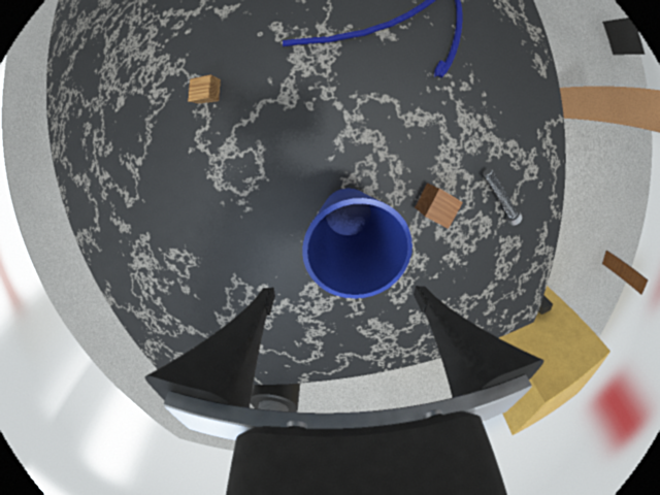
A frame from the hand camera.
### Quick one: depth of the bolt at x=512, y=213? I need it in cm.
20 cm

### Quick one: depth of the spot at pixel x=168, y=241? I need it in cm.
23 cm

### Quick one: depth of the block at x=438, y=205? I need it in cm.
19 cm

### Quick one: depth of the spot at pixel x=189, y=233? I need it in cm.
23 cm

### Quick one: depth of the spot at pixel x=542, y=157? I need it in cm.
19 cm

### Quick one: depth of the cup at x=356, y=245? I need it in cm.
21 cm

